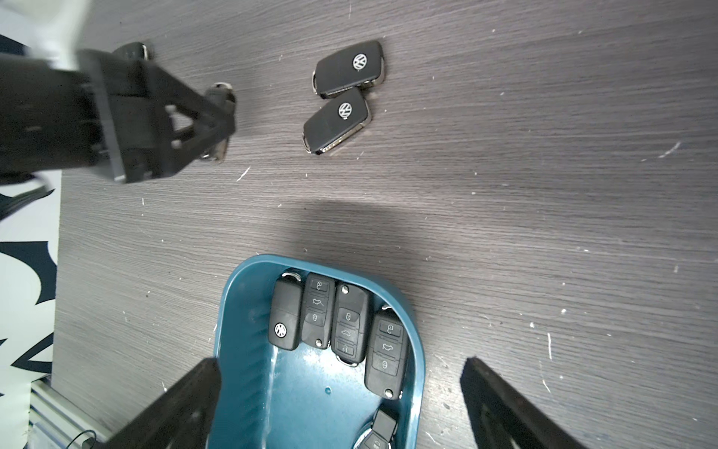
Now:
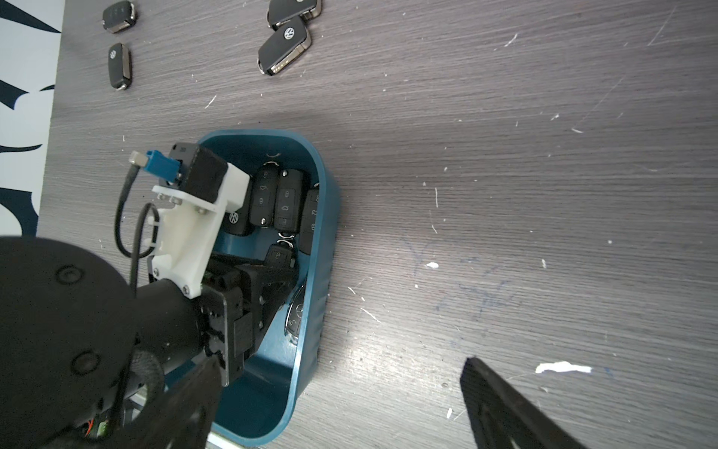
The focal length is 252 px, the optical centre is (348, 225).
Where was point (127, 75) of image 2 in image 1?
hidden
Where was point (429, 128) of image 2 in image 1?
[539, 253]
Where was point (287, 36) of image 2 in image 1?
[343, 114]
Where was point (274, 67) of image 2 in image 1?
[324, 148]
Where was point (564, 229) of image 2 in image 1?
out of view
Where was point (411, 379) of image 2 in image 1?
out of view
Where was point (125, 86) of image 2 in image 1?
hidden
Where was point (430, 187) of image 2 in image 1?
[540, 331]
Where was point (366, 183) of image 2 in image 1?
[449, 308]
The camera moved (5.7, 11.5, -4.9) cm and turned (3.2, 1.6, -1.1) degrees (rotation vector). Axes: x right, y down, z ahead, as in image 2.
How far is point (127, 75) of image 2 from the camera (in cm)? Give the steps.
Match in image 1: hidden, so can't triangulate
Estimated depth ≈ 40.7 cm
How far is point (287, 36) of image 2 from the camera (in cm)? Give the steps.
Match in image 1: (343, 114)
Lens distortion: small, but non-square pixels can throw off triangulation
Estimated depth ≈ 27.8 cm
